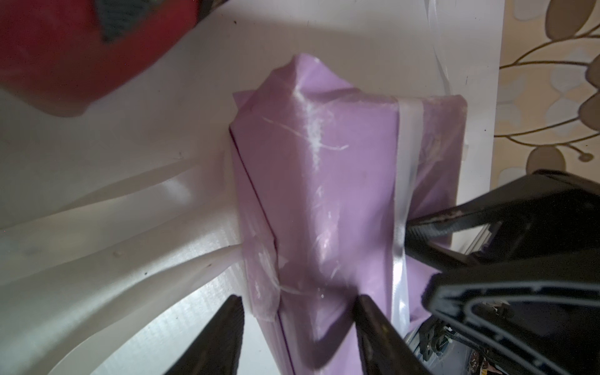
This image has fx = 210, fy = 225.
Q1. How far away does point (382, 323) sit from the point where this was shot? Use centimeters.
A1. around 7.4 centimeters

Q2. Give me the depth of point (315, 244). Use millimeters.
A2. around 78 millimeters

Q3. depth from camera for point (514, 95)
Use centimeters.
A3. around 45.8 centimeters

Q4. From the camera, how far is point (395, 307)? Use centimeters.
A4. around 11.8 centimeters

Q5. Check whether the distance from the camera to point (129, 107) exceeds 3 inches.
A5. yes

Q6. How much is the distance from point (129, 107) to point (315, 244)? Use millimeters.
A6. around 101 millimeters

